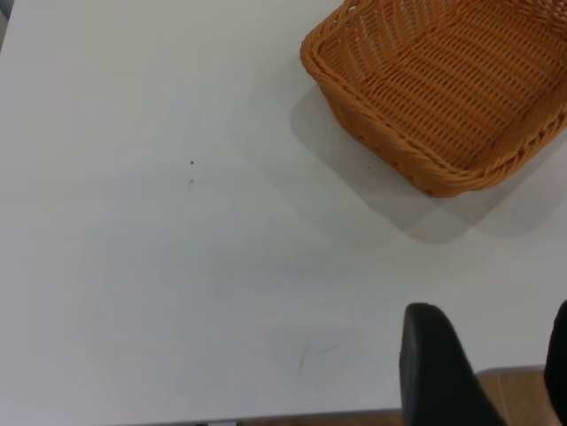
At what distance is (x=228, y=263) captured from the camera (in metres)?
0.46

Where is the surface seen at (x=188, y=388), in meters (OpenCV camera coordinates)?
(-0.077, 0.129, 0.415)

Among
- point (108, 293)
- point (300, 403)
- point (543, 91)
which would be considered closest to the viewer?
point (300, 403)

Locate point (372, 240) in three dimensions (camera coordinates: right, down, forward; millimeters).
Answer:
(71, 18, 464)

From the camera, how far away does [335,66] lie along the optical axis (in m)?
0.48

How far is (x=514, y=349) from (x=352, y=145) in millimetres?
222

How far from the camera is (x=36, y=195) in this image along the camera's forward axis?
0.50 meters

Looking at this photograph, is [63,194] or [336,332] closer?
[336,332]

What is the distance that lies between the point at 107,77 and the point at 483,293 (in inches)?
16.27

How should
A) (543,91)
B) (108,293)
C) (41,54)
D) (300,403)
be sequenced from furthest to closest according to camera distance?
(41,54) → (543,91) → (108,293) → (300,403)

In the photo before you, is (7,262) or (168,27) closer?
(7,262)

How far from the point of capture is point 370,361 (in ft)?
1.37

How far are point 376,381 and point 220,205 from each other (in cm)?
19.9

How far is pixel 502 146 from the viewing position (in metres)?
0.45

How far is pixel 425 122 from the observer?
500 millimetres

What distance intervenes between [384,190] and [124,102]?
0.886 feet

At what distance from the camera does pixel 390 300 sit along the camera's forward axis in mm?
440

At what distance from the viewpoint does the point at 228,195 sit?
0.49 m

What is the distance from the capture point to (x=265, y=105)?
0.53m

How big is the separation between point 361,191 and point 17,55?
38.9 cm

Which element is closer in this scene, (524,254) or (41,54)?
(524,254)

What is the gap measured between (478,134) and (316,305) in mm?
215

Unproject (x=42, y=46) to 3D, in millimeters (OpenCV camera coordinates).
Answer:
(-260, -182, 577)
